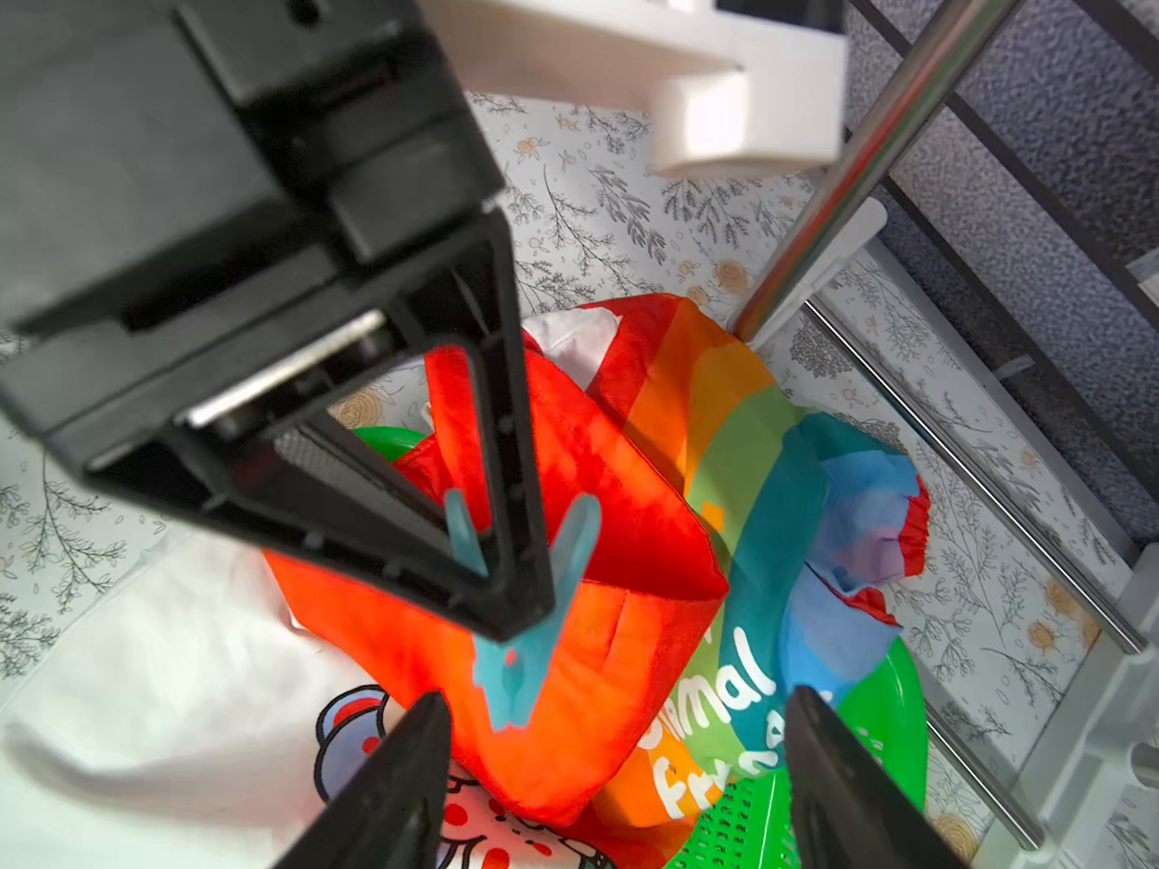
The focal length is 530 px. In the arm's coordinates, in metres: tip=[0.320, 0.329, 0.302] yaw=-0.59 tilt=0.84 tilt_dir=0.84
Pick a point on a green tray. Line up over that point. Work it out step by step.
Green tray: pixel (743, 852)
Where the gripper would land: (546, 653)
Error right in the image ≈ 0.129 m
Error up in the image ≈ -0.108 m
Image right, in the arm's axes = (cos(yaw), sin(yaw)) = (cos(-0.59), sin(-0.59)) = (0.831, -0.556)
Image up, in the arm's axes = (-sin(yaw), cos(yaw)) = (0.556, 0.831)
Move = error right · image right + error up · image up = 0.129 · (0.831, -0.556) + (-0.108) · (0.556, 0.831) = (0.047, -0.161) m
Target = tip + move = (0.320, 0.329) + (0.047, -0.161) = (0.367, 0.168) m
Distance to move = √(0.047² + (-0.161)²) = 0.168 m
Lined up before moving (within 0.02 m)? 0.168 ≥ 0.02, so no
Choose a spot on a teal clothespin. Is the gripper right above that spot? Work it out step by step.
Teal clothespin: pixel (510, 673)
Where the gripper would land: (546, 653)
Error right in the image ≈ -0.019 m
Error up in the image ≈ 0.004 m
Image right, in the arm's axes = (cos(yaw), sin(yaw)) = (cos(-0.59), sin(-0.59)) = (0.831, -0.556)
Image up, in the arm's axes = (-sin(yaw), cos(yaw)) = (0.556, 0.831)
Move = error right · image right + error up · image up = -0.019 · (0.831, -0.556) + 0.004 · (0.556, 0.831) = (-0.014, 0.014) m
Target = tip + move = (0.320, 0.329) + (-0.014, 0.014) = (0.306, 0.343) m
Distance to move = √((-0.014)² + 0.014²) = 0.01980 m
Lined up (within 0.02 m)? 0.01980 < 0.02, so yes
